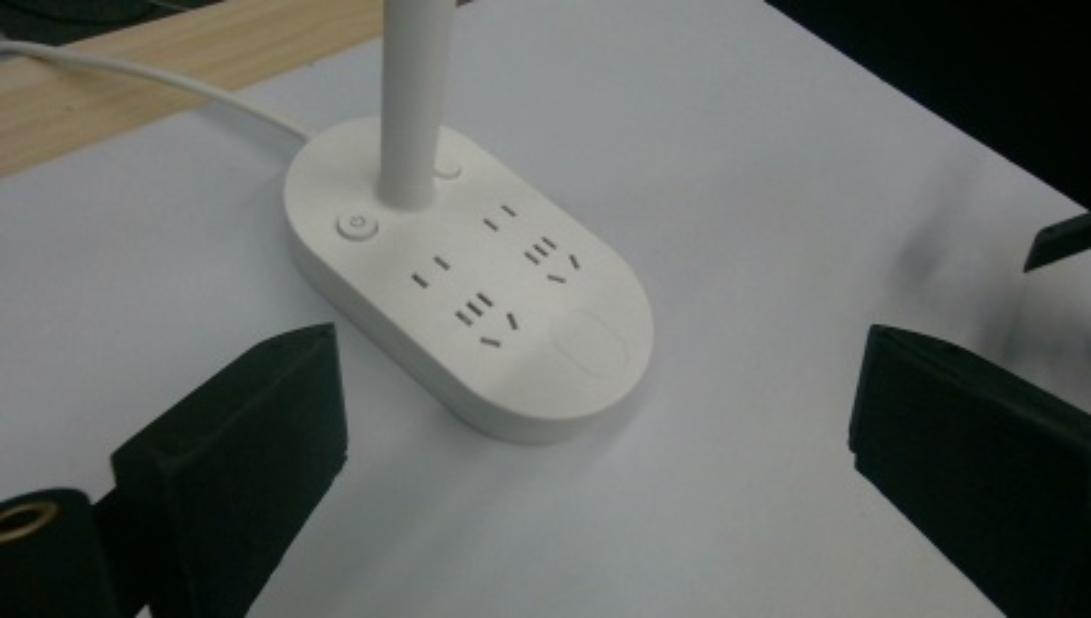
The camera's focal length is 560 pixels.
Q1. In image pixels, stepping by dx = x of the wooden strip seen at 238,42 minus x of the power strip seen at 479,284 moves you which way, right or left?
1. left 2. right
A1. 1

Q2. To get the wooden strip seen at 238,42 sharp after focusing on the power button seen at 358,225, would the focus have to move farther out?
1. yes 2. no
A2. 1

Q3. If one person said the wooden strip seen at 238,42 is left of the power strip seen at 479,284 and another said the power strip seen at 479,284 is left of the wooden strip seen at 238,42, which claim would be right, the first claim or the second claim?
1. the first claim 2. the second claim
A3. 1

